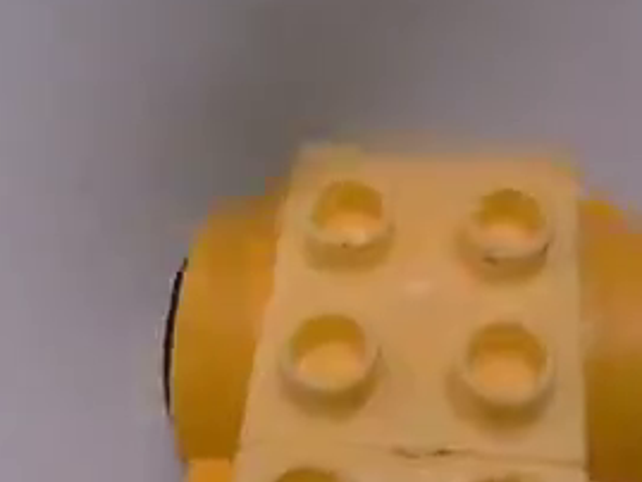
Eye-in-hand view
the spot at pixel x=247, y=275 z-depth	10.4cm
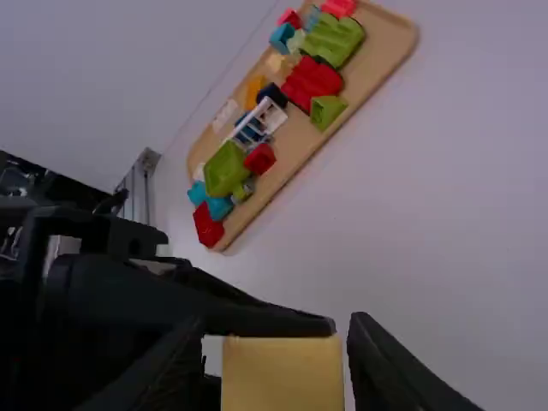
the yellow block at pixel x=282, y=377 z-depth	9.0cm
